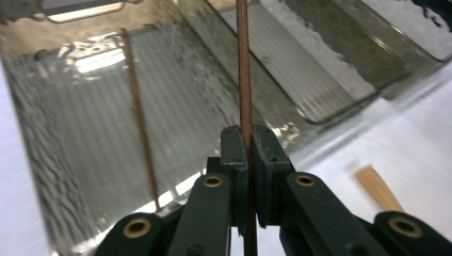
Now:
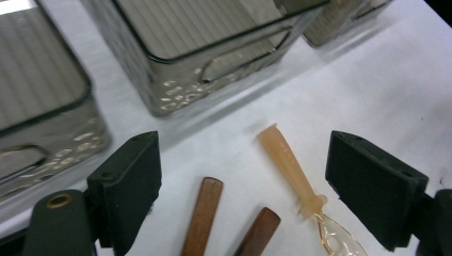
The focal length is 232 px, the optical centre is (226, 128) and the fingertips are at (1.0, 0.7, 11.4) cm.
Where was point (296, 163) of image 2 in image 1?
[392, 196]
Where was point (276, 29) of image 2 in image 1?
[367, 100]
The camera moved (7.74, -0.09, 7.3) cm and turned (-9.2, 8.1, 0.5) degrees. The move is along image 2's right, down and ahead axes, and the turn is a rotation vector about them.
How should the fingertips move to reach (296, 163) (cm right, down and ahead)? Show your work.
In image 1: (392, 196)
Lens distortion: small
With the camera's turn undone = (392, 196) rotated by (9.2, -8.1, -0.5) degrees = (343, 152)
Disparity in x = 343 − 296 = 47 px
Pixels from centre = 343 − 226 = 117 px
Depth = (focal length × move right − pixels from centre × move ahead) / disparity = (232 × 7.74 − 117 × 7.3) / 47 = (1795.68 − 854.1) / 47 = 941.58 / 47 = 20.0 cm
Right of the camera = (x − centre x) × depth / focal length = (296 − 226) × 20.0 / 232 = 6.0 cm
Down from the camera = (y − centre y) × depth / focal length = (163 − 128) × 20.0 / 232 = 3.0 cm
From the fingertips = (right, down, depth) − fingertips = (6.0, 3.0, 20.0) − (1.0, 0.7, 11.4) = (5.0, 2.3, 8.6) cm
If I closed now, would that point be between the fingertips? no
